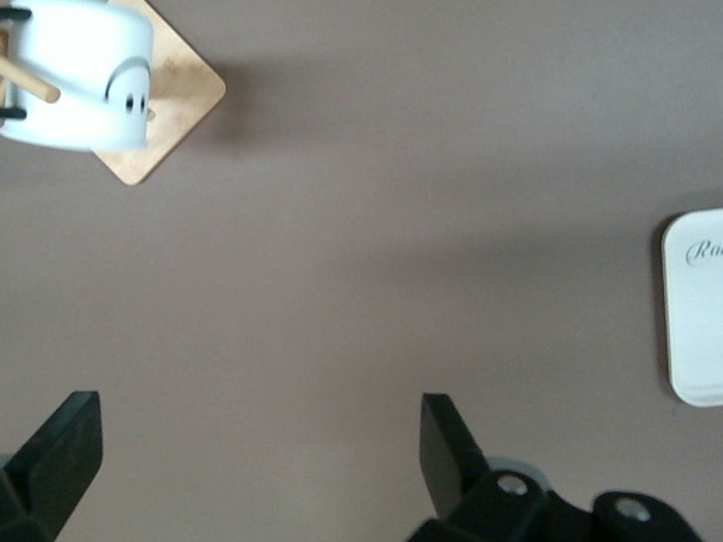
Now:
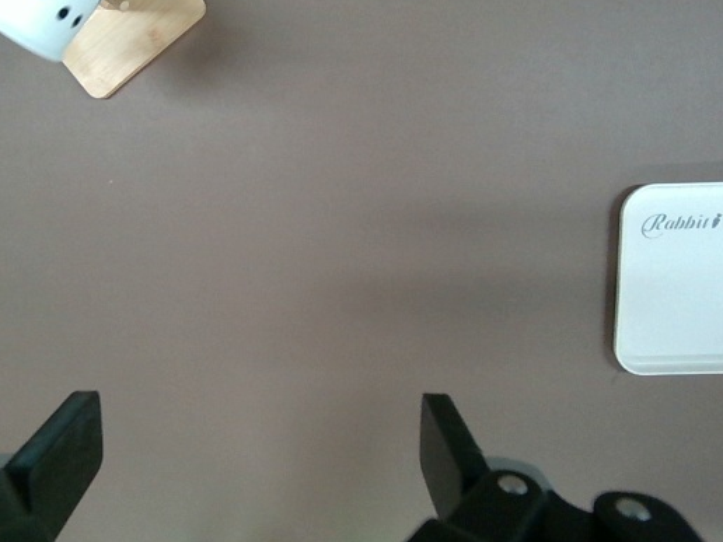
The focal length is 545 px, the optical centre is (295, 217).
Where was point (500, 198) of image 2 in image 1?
[535, 240]
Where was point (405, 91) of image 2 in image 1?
[428, 145]
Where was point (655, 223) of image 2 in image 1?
[699, 250]
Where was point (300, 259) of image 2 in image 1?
[341, 318]
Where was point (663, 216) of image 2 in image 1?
[708, 242]
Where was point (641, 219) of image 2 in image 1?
[684, 246]
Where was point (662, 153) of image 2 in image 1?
[698, 179]
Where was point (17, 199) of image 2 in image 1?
[65, 285]
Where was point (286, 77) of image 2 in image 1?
[310, 144]
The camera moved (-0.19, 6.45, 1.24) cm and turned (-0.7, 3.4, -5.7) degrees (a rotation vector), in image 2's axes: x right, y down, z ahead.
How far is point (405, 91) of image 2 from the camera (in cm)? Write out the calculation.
In image 1: (428, 145)
Lens distortion: small
Without the rotation = (428, 145) rotated by (0.7, -3.4, 5.7) degrees = (401, 151)
Disparity in y = 151 - 91 = 60 px
Pixels from centre = 151 - 217 = -66 px
Depth = (focal length * move down - pixels from centre * move ahead) / disparity = (545 * 6.45 - (-66) * 1.24) / 60 = (3515.25 - (-81.84)) / 60 = 3597.09 / 60 = 60.0 cm
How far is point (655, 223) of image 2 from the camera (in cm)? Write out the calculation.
In image 1: (699, 250)
Lens distortion: small
Without the rotation = (699, 250) rotated by (0.7, -3.4, 5.7) degrees = (646, 279)
Disparity in y = 279 - 223 = 56 px
Pixels from centre = 279 - 217 = 62 px
Depth = (focal length * move down - pixels from centre * move ahead) / disparity = (545 * 6.45 - 62 * 1.24) / 56 = (3515.25 - 76.88) / 56 = 3438.37 / 56 = 61.4 cm
